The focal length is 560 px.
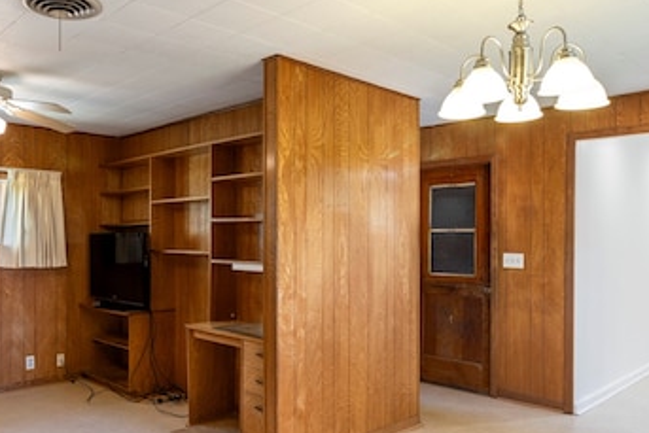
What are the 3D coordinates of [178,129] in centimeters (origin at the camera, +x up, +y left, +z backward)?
(81, 139, -525)

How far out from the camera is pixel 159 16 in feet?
9.28

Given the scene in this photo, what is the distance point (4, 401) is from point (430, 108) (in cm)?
456

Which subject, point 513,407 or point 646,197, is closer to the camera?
point 513,407

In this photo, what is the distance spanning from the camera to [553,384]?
4.99 metres

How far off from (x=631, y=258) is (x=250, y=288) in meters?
3.90

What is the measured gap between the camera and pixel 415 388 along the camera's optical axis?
4421 millimetres

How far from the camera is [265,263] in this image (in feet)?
11.1

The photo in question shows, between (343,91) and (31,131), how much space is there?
129 inches

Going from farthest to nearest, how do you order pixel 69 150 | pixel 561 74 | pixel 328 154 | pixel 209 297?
1. pixel 69 150
2. pixel 209 297
3. pixel 328 154
4. pixel 561 74

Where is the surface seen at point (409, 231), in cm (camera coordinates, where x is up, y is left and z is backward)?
(-13, -62, -446)

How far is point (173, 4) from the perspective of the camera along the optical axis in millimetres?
2703

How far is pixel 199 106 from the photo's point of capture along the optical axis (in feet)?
15.4

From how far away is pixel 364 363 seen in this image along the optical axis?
13.0 feet

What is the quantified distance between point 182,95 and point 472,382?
3757 mm

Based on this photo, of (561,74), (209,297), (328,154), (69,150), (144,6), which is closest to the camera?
(561,74)

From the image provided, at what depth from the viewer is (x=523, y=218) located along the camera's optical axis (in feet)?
17.3

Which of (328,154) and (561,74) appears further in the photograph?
(328,154)

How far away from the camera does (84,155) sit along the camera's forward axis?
18.6 ft

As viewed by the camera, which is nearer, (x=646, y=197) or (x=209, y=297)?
(x=209, y=297)

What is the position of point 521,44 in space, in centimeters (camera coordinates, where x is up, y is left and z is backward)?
(62, -70, -226)

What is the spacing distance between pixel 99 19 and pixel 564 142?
3.85 meters

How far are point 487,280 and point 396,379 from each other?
5.66ft
